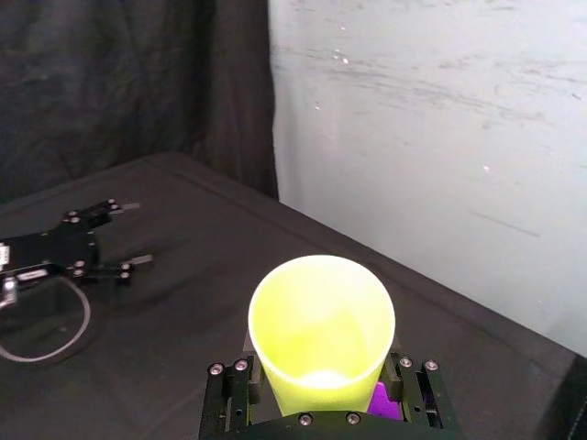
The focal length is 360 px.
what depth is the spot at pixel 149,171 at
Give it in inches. 29.9 inches
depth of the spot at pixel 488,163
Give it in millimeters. 597 millimeters
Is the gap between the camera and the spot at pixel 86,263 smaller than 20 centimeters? no
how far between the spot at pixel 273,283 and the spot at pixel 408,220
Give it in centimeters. 65.8 centimeters
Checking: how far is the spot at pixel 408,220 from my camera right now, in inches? 30.5 inches
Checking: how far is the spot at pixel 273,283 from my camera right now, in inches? 6.6 inches
